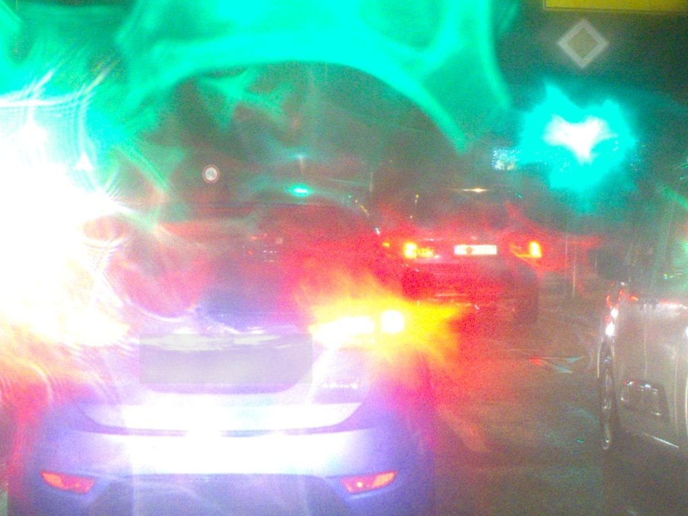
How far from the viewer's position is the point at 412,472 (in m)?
7.99

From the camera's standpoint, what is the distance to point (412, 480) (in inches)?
314

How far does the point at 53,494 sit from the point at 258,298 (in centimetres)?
105

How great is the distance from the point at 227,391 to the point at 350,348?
0.49m

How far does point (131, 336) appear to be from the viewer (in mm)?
7949

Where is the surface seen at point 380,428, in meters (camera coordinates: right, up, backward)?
(0.14, -0.63, -7.96)

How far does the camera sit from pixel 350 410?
796 centimetres

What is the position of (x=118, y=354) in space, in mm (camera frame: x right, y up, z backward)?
(-835, -354, -7932)

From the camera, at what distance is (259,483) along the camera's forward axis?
25.8ft

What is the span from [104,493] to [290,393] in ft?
2.55

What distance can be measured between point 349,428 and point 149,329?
83 cm

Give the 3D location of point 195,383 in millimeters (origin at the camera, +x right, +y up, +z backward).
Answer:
(-548, -461, -7941)

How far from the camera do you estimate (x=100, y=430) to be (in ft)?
26.1

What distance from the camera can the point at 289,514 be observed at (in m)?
7.88

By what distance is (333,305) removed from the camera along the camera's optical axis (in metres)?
7.99

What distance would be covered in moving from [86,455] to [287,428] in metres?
0.75

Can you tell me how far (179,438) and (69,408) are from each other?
43 cm

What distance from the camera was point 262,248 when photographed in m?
8.01
